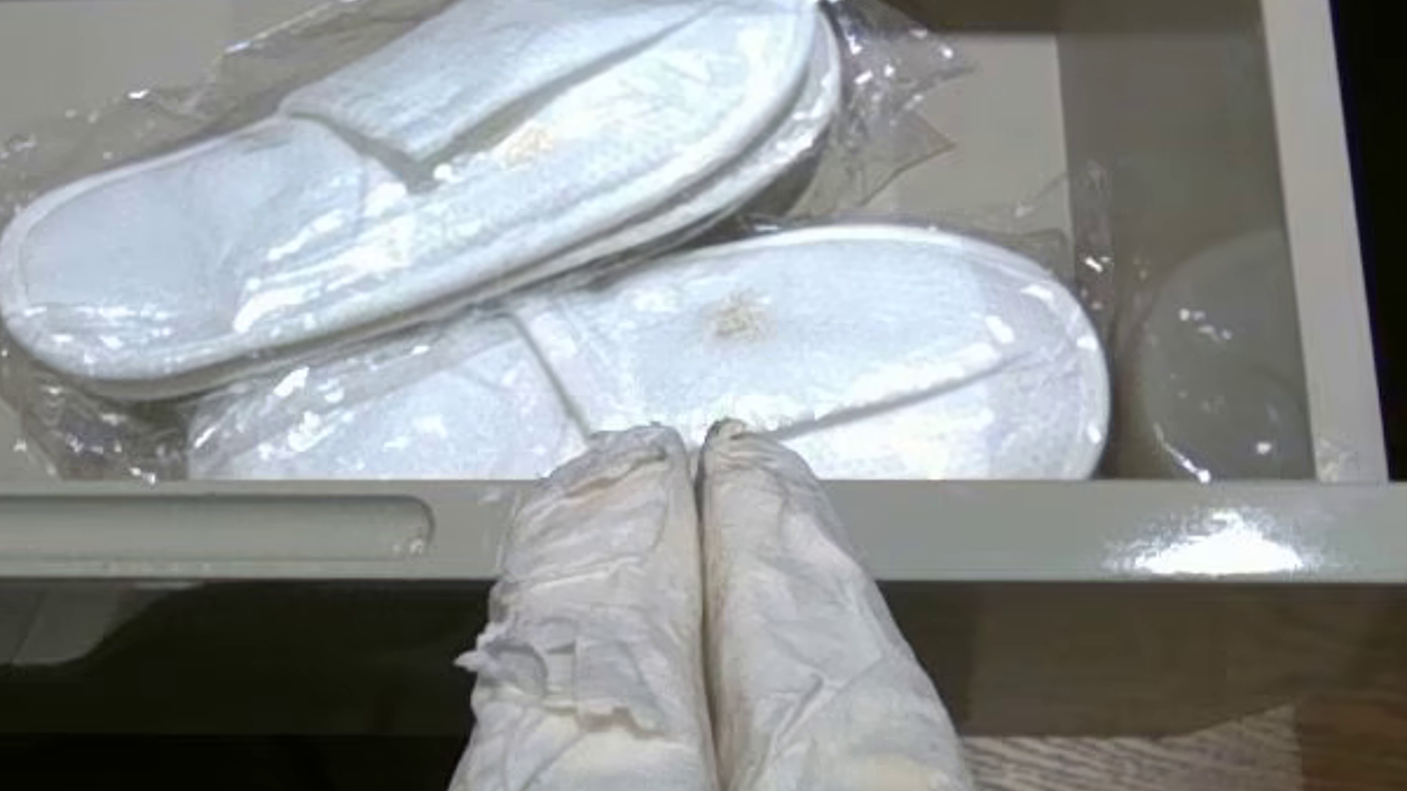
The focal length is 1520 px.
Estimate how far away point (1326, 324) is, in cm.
32.6
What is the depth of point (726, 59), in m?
0.46
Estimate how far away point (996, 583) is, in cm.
27.2
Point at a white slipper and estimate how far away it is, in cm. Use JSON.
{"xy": [516, 139], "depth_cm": 45.8}
